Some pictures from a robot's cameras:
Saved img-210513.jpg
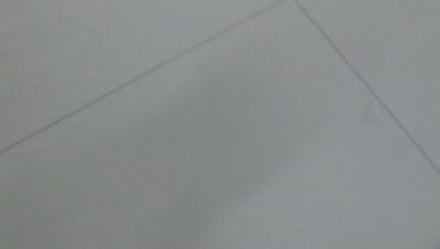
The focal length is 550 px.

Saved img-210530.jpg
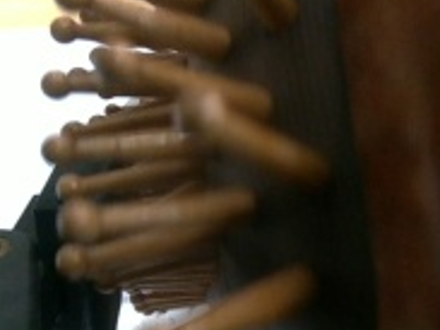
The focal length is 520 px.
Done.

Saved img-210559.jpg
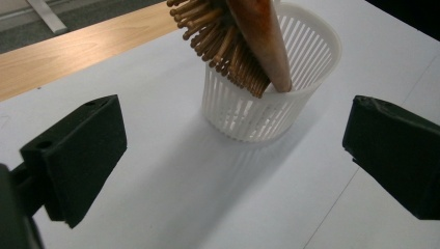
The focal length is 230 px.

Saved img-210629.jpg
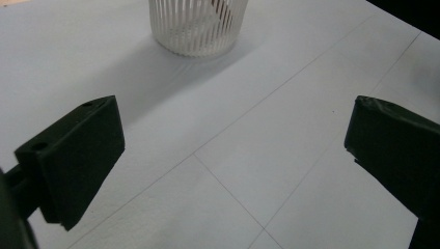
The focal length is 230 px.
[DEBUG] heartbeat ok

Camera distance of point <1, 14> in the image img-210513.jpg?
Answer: 193 millimeters.
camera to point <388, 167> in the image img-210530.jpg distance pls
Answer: 53 millimeters.
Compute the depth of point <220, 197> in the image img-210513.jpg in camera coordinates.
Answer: 184 millimeters.
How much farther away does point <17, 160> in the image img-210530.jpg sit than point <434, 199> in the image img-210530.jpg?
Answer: 189 millimeters.
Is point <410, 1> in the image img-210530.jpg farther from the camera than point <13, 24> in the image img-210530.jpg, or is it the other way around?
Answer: Point <13, 24> in the image img-210530.jpg.
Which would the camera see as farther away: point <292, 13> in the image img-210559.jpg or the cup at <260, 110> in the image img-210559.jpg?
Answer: Point <292, 13> in the image img-210559.jpg.
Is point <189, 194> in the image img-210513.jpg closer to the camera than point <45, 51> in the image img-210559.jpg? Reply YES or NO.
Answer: YES.
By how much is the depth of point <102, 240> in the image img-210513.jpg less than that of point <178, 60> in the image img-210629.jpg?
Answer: 115 millimeters.
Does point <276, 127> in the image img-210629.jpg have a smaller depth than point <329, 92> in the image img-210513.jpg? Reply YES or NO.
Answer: NO.
